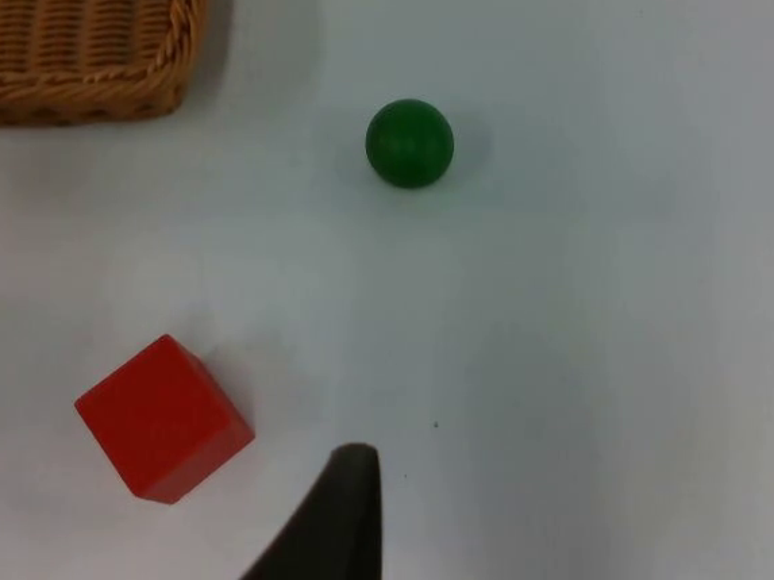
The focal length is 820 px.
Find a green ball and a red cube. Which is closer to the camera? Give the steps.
Green ball: at (409, 142), depth ≈ 39.6 cm
Red cube: at (165, 417), depth ≈ 34.1 cm
Comparison: 34.1 < 39.6
Closer to the camera: red cube
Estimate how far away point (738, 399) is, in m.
0.388
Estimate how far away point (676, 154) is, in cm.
43.2
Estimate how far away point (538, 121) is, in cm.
44.0
